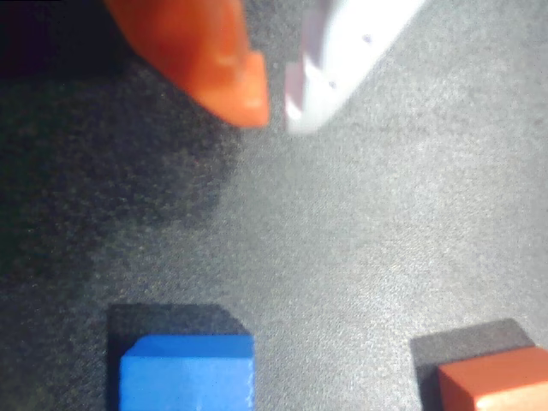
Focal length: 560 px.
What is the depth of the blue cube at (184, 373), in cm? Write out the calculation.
Actual size ≈ 3.6 cm
Endpoints: (121, 373), (253, 373)
Size in the image = 253 − 121 = 132 px
Distance from the camera = focal length × actual size ÷ size in the image = 560 × 3.6 ÷ 132 = 15.3 cm
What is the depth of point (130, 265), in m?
0.169
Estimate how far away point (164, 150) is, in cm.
17.1
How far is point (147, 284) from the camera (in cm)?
16.9
